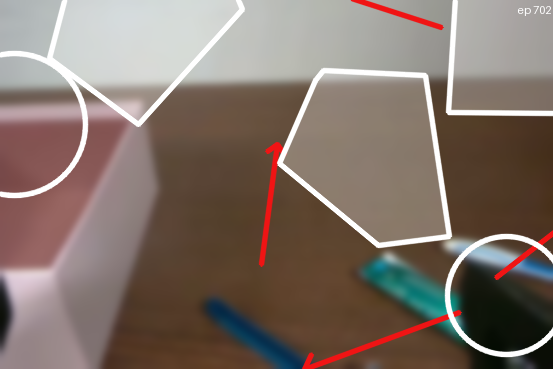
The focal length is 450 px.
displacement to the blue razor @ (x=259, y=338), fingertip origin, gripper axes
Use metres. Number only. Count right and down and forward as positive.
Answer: 0.022, 0.157, 0.121
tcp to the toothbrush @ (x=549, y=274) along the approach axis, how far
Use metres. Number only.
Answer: 0.156
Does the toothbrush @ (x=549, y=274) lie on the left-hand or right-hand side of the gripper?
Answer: right
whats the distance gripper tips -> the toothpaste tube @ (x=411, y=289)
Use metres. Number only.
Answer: 0.238
